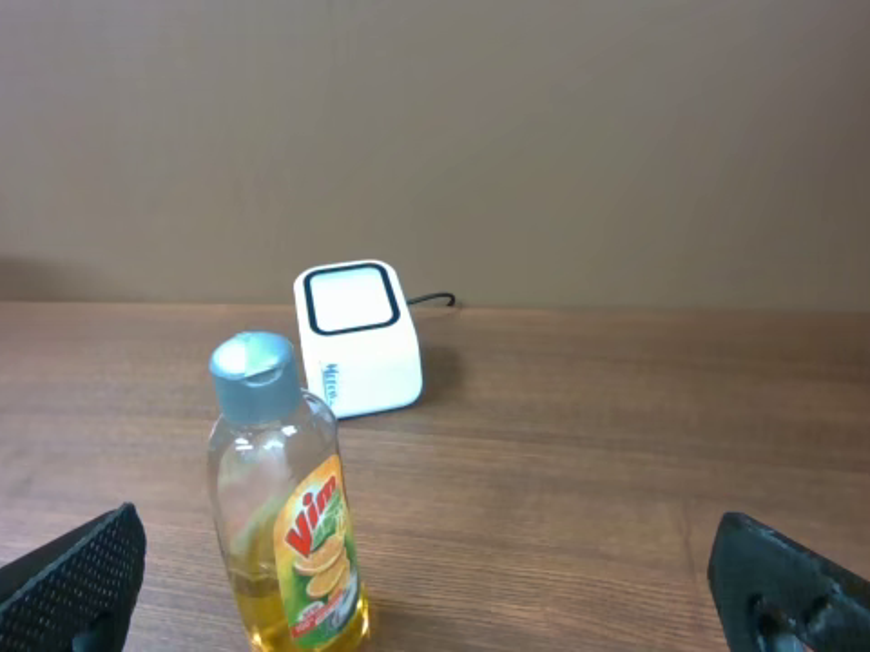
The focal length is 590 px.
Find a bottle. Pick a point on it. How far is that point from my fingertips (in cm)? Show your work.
Where the fingertips would meet: at (426, 540), depth ≈ 9.5 cm
Bottle: at (274, 453), depth ≈ 22.9 cm
Ahead = object depth - fingertip depth = 22.9 - 9.5 = 13.4 cm
Right of the fingertips ≈ -5.9 cm
Down from the fingertips ≈ 1.6 cm
Distance = sqrt(ahead^2 + right^2 + down^2) = sqrt(13.4^2 + (-5.9)^2 + 1.6^2) = 14.7 cm
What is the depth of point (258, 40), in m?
0.562
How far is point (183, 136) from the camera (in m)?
0.621
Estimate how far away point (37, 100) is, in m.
0.635
